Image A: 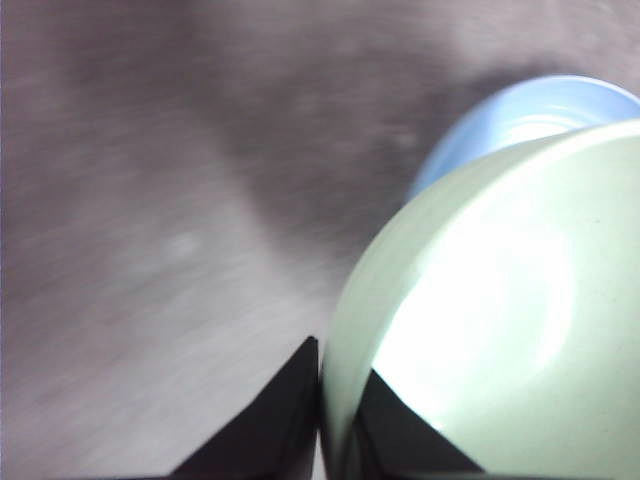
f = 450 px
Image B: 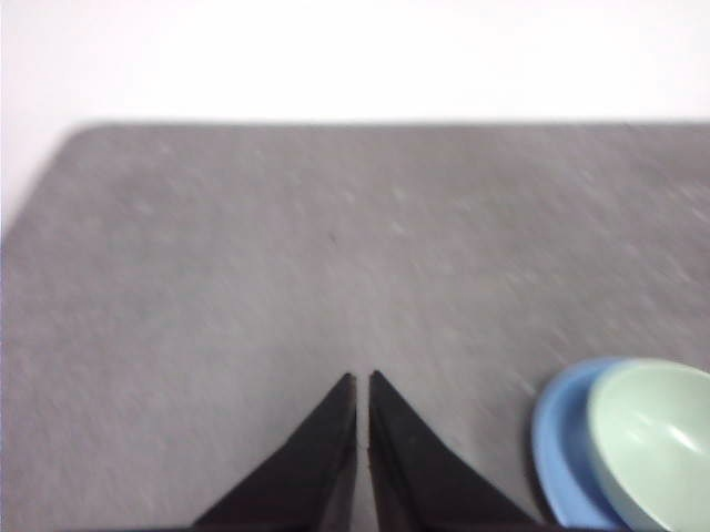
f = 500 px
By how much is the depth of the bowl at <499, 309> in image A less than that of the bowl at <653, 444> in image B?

21.9 cm

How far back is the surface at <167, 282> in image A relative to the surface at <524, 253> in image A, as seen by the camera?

About 6.9 cm

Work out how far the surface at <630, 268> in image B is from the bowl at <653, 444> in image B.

About 23.1 cm

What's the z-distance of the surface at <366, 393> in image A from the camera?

About 9.0 cm

